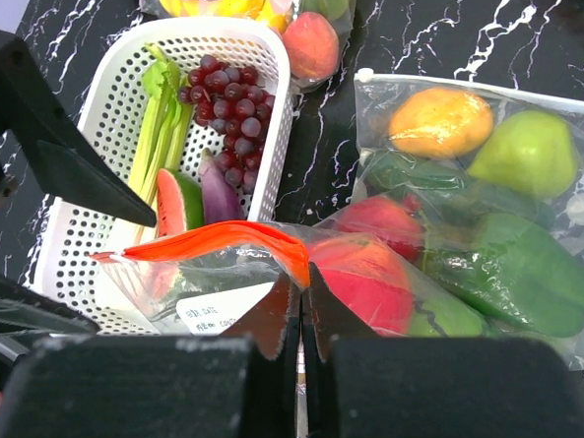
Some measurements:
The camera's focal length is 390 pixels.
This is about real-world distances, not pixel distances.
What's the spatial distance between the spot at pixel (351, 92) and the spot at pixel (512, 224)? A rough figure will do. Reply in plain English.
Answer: approx 237 mm
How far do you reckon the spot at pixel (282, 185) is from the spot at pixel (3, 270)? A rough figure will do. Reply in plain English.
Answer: I'd say 430 mm.
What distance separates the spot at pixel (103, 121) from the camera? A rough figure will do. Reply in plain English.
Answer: 450 mm, roughly.
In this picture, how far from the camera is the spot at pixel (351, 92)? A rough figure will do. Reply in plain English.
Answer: It's 429 mm away.
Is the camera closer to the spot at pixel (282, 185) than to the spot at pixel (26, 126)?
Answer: no
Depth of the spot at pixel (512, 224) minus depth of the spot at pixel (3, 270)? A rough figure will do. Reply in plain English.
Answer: My estimate is -289 mm.
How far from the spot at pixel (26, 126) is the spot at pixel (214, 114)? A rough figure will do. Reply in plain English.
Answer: Straight line: 228 mm.
